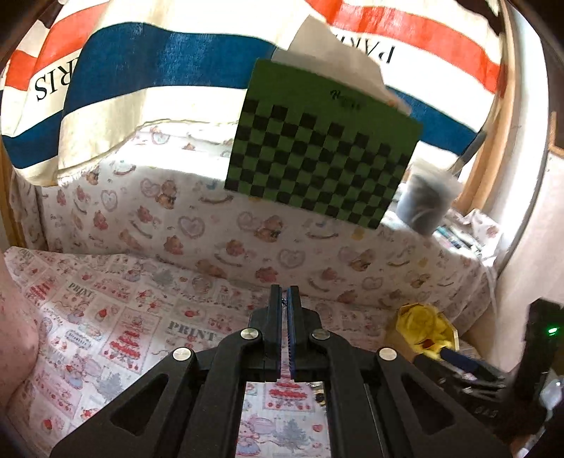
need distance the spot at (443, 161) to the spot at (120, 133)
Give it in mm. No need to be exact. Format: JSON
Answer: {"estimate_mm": 417}
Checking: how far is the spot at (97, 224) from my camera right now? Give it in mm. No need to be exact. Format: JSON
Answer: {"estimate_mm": 240}
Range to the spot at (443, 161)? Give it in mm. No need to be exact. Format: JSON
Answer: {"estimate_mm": 261}
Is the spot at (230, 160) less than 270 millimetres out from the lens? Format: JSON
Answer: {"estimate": true}
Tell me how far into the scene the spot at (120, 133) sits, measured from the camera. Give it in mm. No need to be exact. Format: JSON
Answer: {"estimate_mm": 127}
